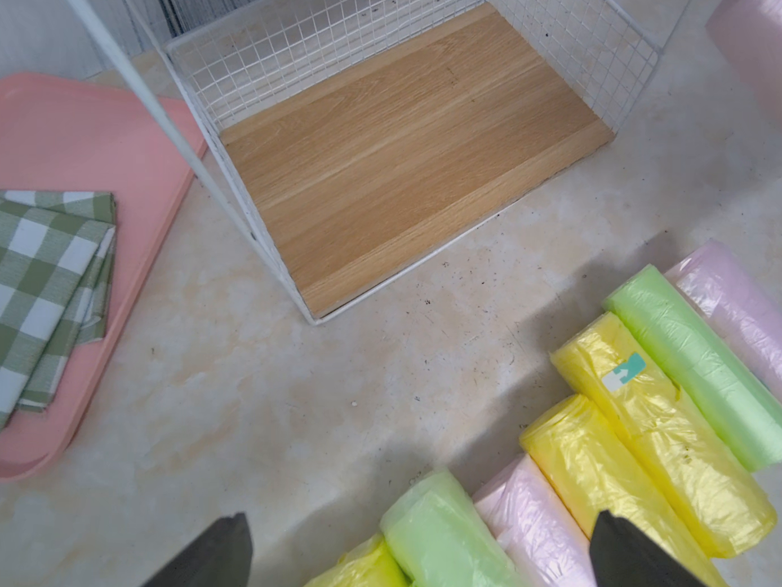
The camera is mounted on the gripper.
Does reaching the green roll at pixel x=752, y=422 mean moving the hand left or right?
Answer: right
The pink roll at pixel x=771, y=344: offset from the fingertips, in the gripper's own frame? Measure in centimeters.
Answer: right: 22.7 centimeters, down: 3.5 centimeters, forward: 14.3 centimeters
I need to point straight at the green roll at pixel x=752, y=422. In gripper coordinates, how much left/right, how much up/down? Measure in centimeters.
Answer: right: 19.8 centimeters, down: 6.3 centimeters
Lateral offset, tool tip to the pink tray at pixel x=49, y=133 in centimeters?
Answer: left: 32.0 centimeters
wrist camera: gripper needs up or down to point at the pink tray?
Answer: up
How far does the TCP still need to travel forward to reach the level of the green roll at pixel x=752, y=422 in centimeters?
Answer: 10.7 centimeters
